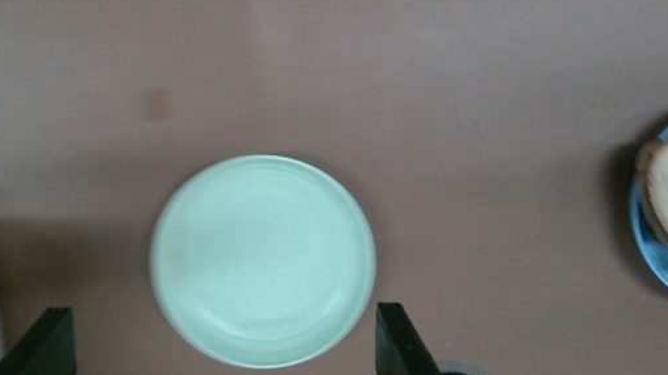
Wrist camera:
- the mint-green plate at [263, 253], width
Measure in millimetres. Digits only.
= 205
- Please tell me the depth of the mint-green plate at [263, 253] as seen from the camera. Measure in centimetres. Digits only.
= 47.6
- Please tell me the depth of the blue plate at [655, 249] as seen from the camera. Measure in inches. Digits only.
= 18.4
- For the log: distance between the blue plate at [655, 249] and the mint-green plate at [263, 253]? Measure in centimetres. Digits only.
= 36.3
